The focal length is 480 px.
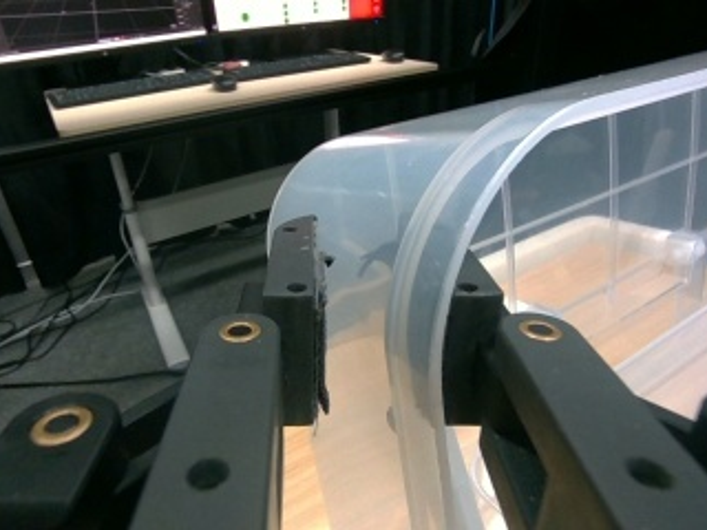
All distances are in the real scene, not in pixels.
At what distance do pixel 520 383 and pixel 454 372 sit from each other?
1.8 centimetres

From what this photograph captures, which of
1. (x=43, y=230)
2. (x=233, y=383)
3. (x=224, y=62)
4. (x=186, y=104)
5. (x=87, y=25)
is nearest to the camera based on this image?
(x=233, y=383)

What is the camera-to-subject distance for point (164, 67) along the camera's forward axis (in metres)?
1.475

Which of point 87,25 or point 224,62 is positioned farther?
point 224,62

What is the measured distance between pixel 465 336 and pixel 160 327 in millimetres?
1588

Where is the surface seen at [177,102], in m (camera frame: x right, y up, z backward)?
(-0.417, 0.384, -1.109)

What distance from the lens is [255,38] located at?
1668 mm

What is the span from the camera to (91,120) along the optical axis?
3.208ft

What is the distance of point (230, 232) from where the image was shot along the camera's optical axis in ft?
7.099

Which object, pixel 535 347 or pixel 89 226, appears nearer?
pixel 535 347

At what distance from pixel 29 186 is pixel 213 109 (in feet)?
3.366

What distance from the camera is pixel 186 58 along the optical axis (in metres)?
1.469

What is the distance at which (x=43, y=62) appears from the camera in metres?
1.210

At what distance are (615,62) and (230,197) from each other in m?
1.207

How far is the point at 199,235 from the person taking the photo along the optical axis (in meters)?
2.122

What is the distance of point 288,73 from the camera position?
1.372 meters

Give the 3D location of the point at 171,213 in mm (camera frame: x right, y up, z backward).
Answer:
(-609, 173, -1565)

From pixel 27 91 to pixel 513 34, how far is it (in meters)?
1.507

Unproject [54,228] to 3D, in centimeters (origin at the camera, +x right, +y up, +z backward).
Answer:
(-111.7, 13.6, -171.5)

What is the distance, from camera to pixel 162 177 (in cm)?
177.9

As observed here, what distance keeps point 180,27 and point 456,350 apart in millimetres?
1578

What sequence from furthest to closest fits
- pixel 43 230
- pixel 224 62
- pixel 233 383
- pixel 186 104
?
pixel 43 230 > pixel 224 62 > pixel 186 104 > pixel 233 383
